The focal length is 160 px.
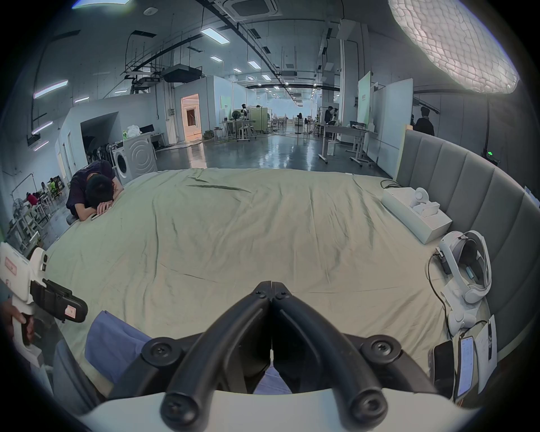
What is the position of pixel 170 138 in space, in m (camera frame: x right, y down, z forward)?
(-4.629, -3.595, 5.953)

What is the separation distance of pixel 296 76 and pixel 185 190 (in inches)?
298.16

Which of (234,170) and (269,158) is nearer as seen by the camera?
(234,170)

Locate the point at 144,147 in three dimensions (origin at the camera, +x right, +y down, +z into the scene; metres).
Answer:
(-2.106, -1.161, 2.006)

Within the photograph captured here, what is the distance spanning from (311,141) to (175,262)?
5686 millimetres

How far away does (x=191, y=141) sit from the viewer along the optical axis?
6.17 meters

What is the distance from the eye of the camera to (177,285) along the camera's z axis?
11.80 inches

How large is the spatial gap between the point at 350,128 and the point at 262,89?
5.17m

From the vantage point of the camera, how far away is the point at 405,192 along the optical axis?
0.54 m

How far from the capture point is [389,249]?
37.7 centimetres

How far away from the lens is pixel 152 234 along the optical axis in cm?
43.4

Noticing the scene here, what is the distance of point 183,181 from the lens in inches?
32.39

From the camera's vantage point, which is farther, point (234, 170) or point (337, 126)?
point (337, 126)

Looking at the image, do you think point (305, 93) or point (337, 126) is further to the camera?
point (305, 93)

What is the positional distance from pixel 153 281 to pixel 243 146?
4.75 metres

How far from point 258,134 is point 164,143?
14.556 feet

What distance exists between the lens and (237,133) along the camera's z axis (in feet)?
19.10

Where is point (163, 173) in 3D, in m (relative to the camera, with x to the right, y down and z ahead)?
(-0.817, -0.330, 1.032)

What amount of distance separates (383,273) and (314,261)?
183mm

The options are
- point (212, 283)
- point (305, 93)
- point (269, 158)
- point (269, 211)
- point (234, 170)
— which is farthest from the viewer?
point (305, 93)

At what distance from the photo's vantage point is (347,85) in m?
3.83

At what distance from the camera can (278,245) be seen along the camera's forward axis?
1.349ft

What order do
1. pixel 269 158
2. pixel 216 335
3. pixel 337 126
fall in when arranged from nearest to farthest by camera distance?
pixel 216 335, pixel 337 126, pixel 269 158
